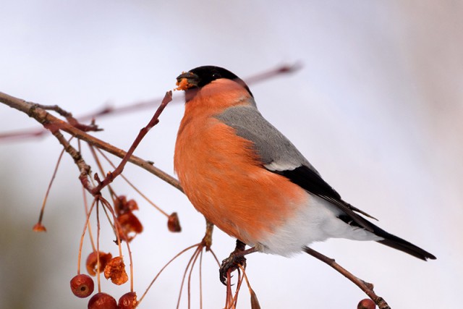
Measured from the camera, the berry stem @ (83, 235) is 34.8 cm away.
The actual distance between the berry stem @ (83, 235) and the bird @ (258, 174) is close to 11.9 cm.
The distance between the lens and the bird is 43.3 cm.
The surface at (235, 117) is at a depth of 46.6 cm.
In camera coordinates, the surface at (221, 88) has a depth of 47.4 cm.
The depth of the surface at (8, 218) is 50.2 cm.
The scene depth at the surface at (334, 215) is 44.8 cm.
